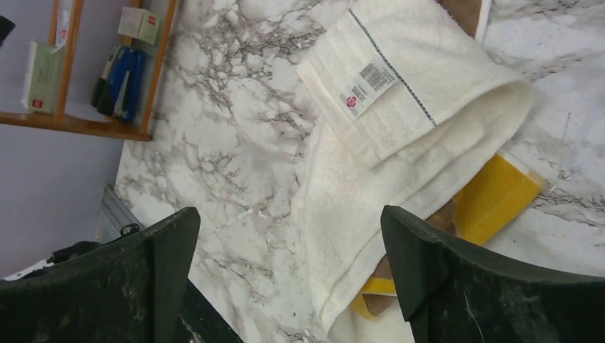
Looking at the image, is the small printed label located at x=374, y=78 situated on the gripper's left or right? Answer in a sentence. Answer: From the hand's current position, the small printed label located at x=374, y=78 is to the right.
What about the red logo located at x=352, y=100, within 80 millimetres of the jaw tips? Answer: no
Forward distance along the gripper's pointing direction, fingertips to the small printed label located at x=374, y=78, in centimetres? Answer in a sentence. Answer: The forward offset of the small printed label located at x=374, y=78 from the gripper's fingertips along the tool axis is 14.1 centimetres.
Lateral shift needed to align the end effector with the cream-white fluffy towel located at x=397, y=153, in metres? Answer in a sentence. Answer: The off-center distance of the cream-white fluffy towel located at x=397, y=153 from the gripper centerline is 0.081 metres to the right.
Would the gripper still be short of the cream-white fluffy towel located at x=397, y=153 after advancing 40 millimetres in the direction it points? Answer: yes
